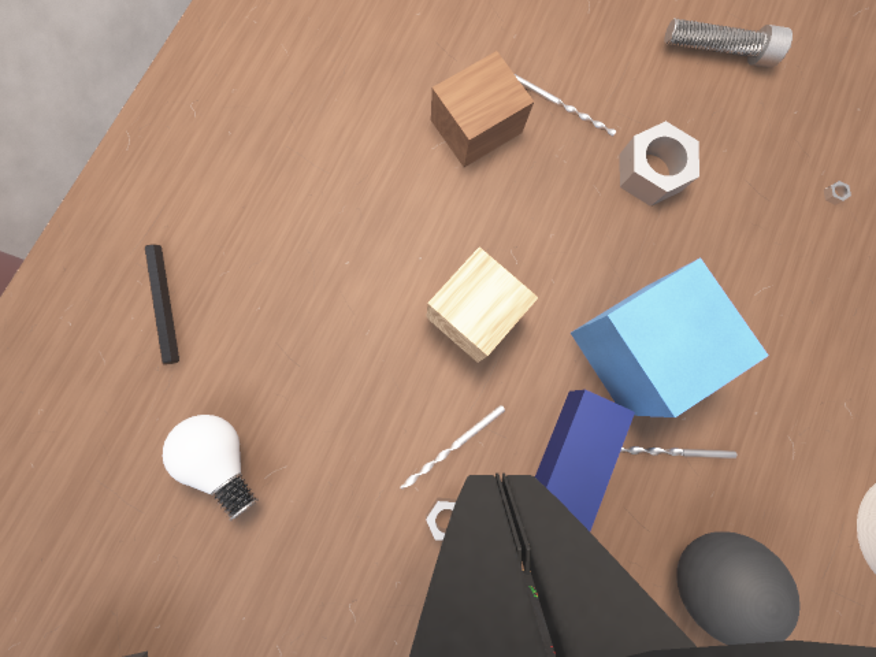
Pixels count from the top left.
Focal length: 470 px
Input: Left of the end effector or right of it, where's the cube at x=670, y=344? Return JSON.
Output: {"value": "right"}
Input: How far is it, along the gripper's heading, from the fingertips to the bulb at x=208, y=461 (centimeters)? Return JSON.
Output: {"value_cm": 7.8}
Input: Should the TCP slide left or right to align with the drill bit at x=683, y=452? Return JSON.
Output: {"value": "right"}
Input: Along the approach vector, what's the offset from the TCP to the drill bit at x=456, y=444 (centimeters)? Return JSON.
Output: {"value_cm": 10.7}
